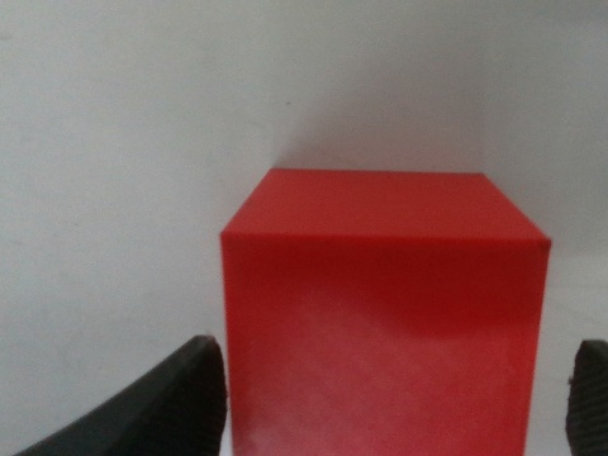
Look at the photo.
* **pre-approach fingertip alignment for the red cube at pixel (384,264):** Left by 3 millimeters; up by 35 millimeters
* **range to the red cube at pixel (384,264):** 90 millimeters
